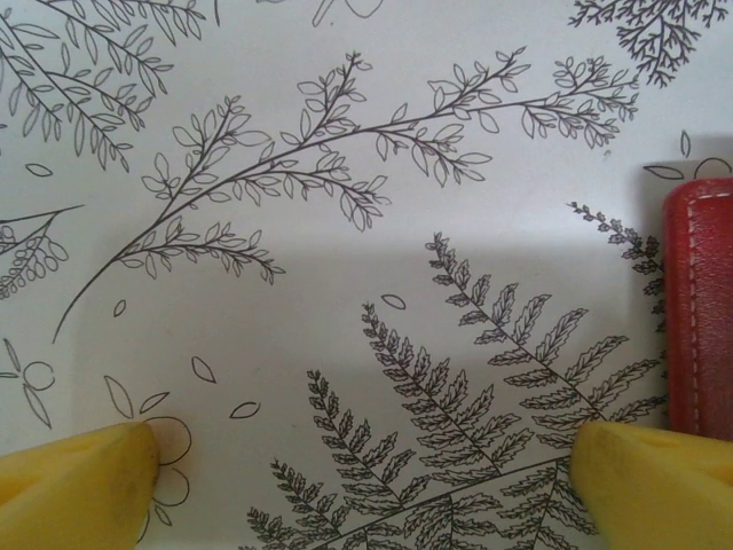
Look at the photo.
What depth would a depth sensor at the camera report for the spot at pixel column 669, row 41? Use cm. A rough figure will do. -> 9
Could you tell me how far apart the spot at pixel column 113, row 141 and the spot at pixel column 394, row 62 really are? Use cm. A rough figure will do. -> 6
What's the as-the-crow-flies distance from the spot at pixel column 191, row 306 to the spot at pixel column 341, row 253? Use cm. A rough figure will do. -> 3
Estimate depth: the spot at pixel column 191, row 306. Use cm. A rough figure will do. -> 9
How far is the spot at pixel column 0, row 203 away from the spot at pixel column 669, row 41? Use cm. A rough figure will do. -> 14
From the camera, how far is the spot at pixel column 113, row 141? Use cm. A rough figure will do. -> 9
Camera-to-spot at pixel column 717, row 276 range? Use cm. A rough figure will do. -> 8
